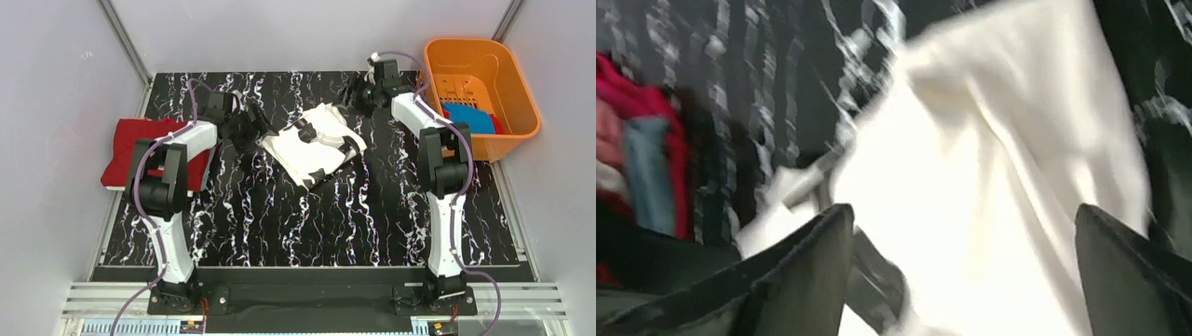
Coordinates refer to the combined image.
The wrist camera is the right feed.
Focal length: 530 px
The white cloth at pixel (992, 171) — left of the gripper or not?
No.
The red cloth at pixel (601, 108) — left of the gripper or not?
Yes.
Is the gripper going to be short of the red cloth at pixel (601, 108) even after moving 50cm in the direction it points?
No.
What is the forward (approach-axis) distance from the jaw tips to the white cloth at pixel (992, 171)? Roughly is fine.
4cm.
